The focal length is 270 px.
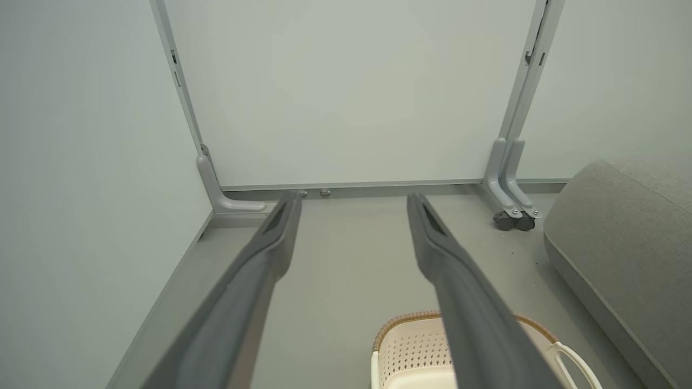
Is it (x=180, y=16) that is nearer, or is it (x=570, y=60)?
(x=180, y=16)

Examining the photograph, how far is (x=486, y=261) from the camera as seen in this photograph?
72.2 cm

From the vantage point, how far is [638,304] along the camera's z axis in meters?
0.423

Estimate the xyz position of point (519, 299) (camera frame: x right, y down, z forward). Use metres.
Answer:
(0.414, 0.278, 0.624)

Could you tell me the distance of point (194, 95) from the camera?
729 millimetres

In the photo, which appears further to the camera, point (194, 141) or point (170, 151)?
point (194, 141)

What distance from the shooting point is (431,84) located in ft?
2.491

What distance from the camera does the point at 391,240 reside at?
2.586ft

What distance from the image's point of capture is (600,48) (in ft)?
2.384

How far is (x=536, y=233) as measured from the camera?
80.6 cm

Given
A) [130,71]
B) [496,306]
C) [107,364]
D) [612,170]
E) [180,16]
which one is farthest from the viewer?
[180,16]

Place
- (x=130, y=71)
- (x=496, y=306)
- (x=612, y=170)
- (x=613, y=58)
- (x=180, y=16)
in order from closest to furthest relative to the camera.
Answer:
(x=496, y=306)
(x=130, y=71)
(x=612, y=170)
(x=180, y=16)
(x=613, y=58)

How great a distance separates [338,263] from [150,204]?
0.456 meters

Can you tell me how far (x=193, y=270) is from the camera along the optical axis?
2.299 ft

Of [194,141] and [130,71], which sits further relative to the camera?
[194,141]

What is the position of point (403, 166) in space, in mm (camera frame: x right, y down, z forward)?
(190, -61, 897)

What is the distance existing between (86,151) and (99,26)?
199 millimetres

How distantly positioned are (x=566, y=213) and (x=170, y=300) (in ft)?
3.129

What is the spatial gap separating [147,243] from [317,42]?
1.981 ft

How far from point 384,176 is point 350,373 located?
58.2cm

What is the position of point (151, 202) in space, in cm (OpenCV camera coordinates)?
(-39.1, 3.7, 51.6)

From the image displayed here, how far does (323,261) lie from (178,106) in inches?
20.82

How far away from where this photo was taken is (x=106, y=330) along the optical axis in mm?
396
